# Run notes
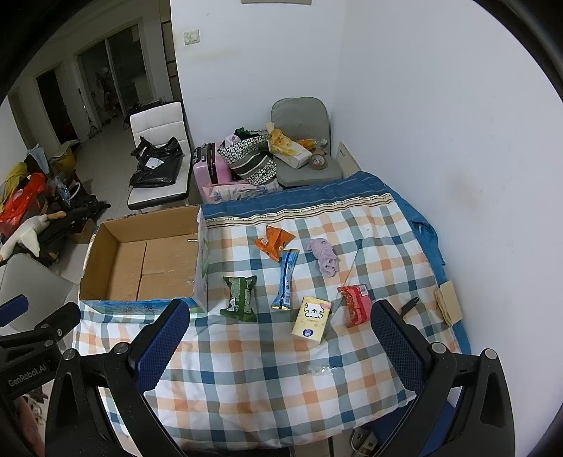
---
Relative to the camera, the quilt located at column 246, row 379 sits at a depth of 382 millimeters.
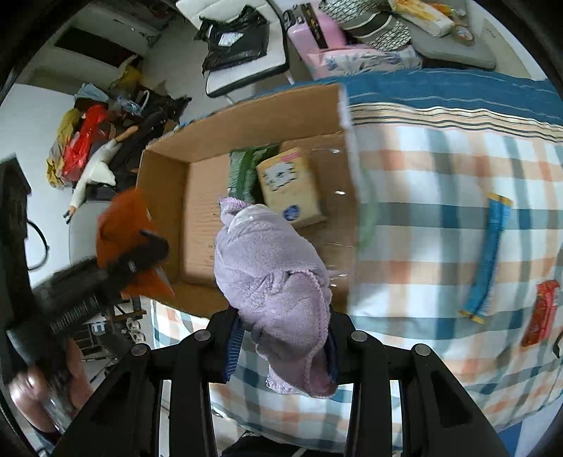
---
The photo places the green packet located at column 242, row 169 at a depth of 286 millimeters.
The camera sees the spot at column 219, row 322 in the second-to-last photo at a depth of 448 millimeters.
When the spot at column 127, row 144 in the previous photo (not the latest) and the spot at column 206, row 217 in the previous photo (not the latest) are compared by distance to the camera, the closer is the spot at column 206, row 217 in the previous photo (not the latest).
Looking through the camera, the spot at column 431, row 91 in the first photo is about 421 millimeters away.
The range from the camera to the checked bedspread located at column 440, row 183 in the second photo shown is 220 millimeters.
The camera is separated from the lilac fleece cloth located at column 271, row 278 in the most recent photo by 86 millimeters.
